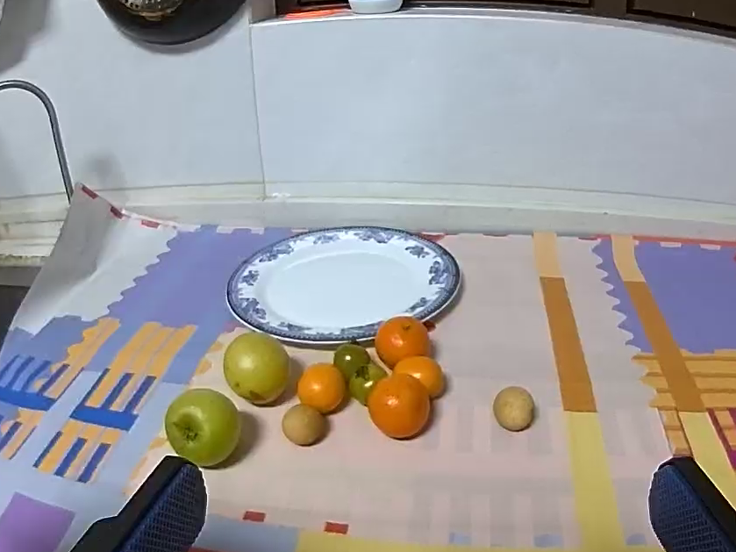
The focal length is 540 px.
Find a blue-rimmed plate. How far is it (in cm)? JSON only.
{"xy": [320, 286], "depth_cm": 51.3}
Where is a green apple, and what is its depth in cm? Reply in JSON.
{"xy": [203, 421], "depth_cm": 30.0}
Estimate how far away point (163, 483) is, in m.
0.093
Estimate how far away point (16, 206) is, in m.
0.644
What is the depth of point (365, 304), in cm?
48.4
